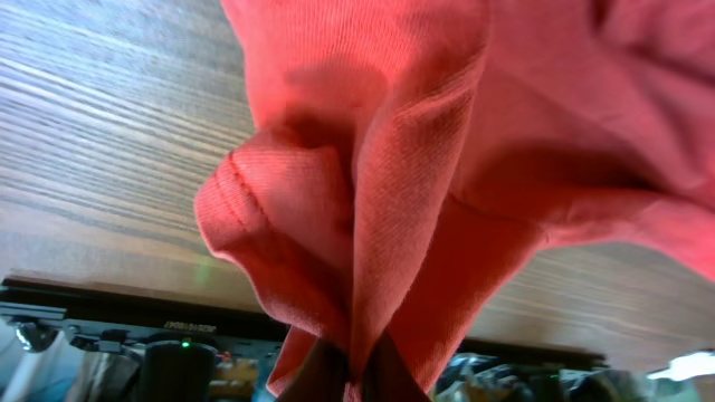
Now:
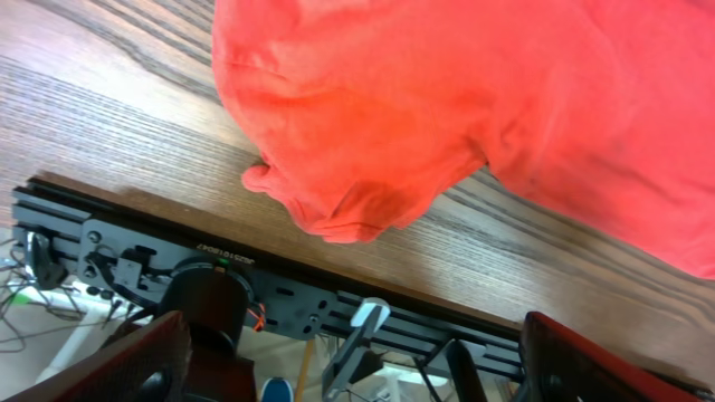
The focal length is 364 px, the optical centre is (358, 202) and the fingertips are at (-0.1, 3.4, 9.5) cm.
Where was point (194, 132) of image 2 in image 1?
[143, 254]
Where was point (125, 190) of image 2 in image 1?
[91, 283]
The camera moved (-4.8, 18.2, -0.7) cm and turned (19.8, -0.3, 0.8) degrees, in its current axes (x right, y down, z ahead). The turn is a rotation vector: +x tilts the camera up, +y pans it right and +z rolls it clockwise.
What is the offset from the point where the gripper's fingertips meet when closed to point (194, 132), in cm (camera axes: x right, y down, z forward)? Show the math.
Match in image 1: (143, 254)
Lens distortion: small
Corrected for the turn = (143, 254) rotated by (-19.8, 0.3, -0.8) degrees = (121, 398)
Shift in y = 398 − 132 = 266 px
Pixels from centre = 398 − 202 = 196 px
Depth = (focal length × move down − pixels from centre × move ahead) / shift = (364 × 18.2 − 196 × (-0.7)) / 266 = (6624.8 − (-137.2)) / 266 = 6762 / 266 = 25.4 cm
Right of the camera = (x − centre x) × depth / focal length = (194 − 358) × 25.4 / 364 = -11.4 cm
Down from the camera = (y − centre y) × depth / focal length = (132 − 202) × 25.4 / 364 = -4.9 cm
From the fingertips = (right, down, depth) − fingertips = (-11.4, -4.9, 25.4) − (-0.1, 3.4, 9.5) = (-11.3, -8.3, 15.9) cm
Would closing now pinch that exact spot? no
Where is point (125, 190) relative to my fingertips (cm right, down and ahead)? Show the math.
Match in image 1: (91, 283)
Lens distortion: small
Corrected for the turn = (91, 283) rotated by (-19.8, 0.3, -0.8) degrees = (55, 436)
Shift in y = 436 − 190 = 246 px
Pixels from centre = 436 − 202 = 234 px
Depth = (focal length × move down − pixels from centre × move ahead) / shift = (364 × 18.2 − 234 × (-0.7)) / 246 = (6624.8 − (-163.8)) / 246 = 6788.6 / 246 = 27.6 cm
Right of the camera = (x − centre x) × depth / focal length = (125 − 358) × 27.6 / 364 = -17.7 cm
Down from the camera = (y − centre y) × depth / focal length = (190 − 202) × 27.6 / 364 = -0.9 cm
From the fingertips = (right, down, depth) − fingertips = (-17.7, -0.9, 27.6) − (-0.1, 3.4, 9.5) = (-17.6, -4.3, 18.1) cm
Would closing now pinch that exact spot? no
